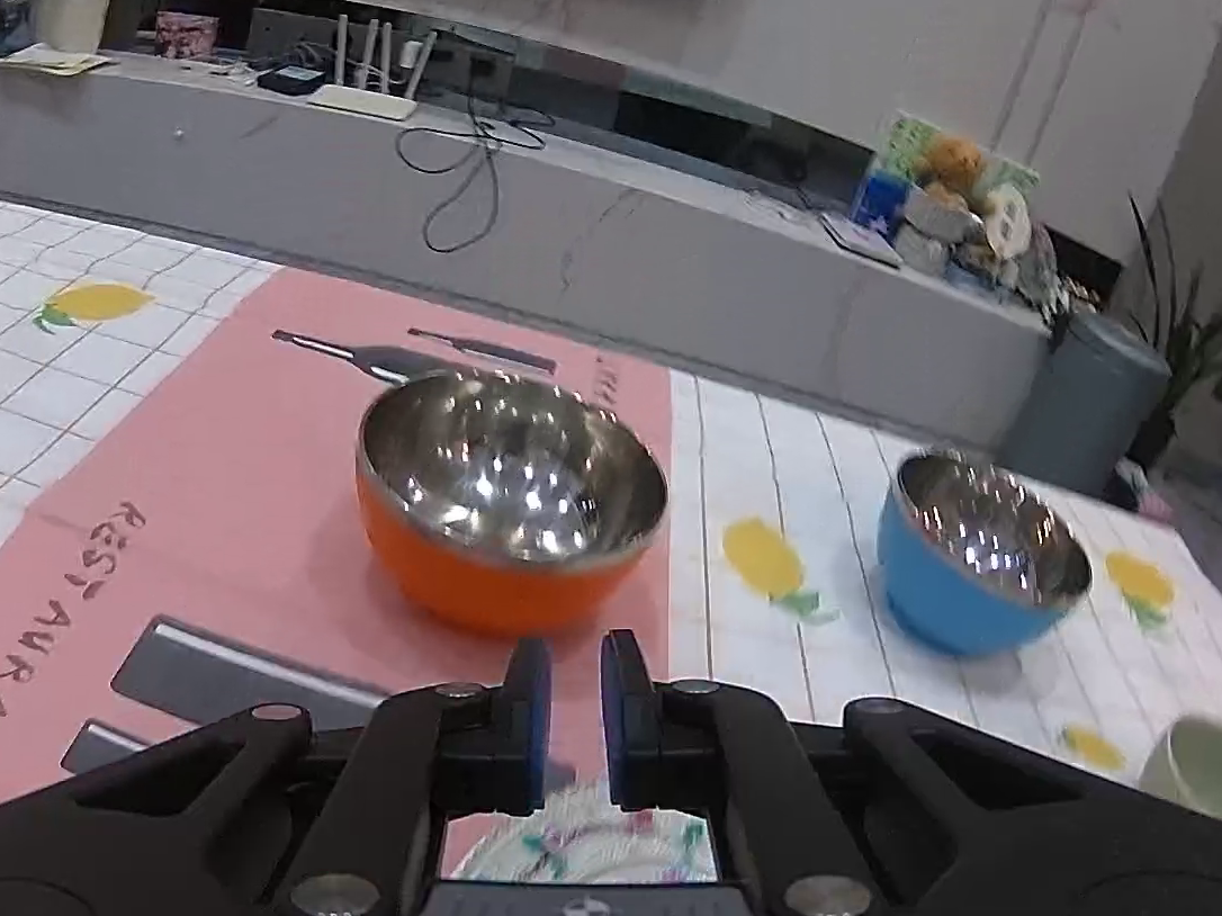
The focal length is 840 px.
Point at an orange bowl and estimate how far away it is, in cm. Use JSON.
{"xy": [508, 488], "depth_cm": 37.3}
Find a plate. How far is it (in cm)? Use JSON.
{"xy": [581, 843], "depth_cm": 25.4}
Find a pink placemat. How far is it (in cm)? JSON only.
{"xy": [221, 488], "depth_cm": 37.6}
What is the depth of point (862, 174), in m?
1.743
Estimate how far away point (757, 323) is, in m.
1.619
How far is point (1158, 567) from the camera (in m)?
0.592
